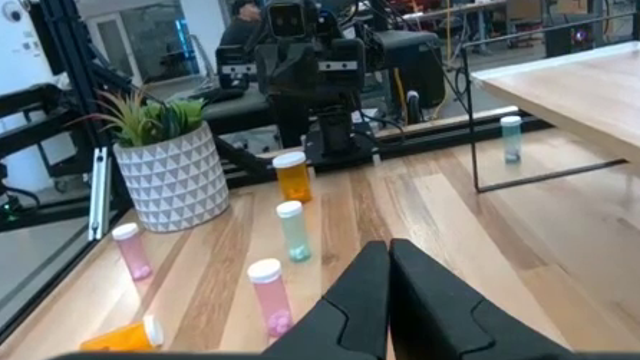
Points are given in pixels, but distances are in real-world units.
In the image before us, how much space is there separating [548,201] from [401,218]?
16.8 cm

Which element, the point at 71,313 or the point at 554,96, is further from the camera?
the point at 71,313

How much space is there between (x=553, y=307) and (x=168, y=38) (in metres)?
3.611

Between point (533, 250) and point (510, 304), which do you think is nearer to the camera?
point (510, 304)

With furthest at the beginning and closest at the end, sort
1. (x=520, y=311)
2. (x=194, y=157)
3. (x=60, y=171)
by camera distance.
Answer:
1. (x=60, y=171)
2. (x=194, y=157)
3. (x=520, y=311)

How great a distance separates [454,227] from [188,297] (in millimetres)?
287

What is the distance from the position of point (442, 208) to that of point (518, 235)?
0.337ft

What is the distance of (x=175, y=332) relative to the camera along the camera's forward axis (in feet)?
1.412

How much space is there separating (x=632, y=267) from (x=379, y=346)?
410 mm

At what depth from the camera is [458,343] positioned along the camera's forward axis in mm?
59

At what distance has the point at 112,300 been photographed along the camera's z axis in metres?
0.504

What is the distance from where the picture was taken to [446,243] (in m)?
0.468

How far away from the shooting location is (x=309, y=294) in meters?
0.437

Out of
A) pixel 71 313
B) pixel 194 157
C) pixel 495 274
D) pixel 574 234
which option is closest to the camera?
pixel 495 274

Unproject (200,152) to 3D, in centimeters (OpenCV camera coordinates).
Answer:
(-16.6, -3.8, 65.7)

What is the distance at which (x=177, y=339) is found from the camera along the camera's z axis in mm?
421

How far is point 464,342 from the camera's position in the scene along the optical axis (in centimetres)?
6.0

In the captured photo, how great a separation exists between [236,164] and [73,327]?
0.353 metres

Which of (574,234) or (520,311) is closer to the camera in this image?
(520,311)

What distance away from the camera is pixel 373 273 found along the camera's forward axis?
8.5 cm

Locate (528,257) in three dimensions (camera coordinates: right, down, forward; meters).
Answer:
(0.193, 0.072, 0.418)

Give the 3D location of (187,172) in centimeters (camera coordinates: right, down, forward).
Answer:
(-18.0, -1.0, 64.3)

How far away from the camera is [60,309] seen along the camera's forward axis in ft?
1.670
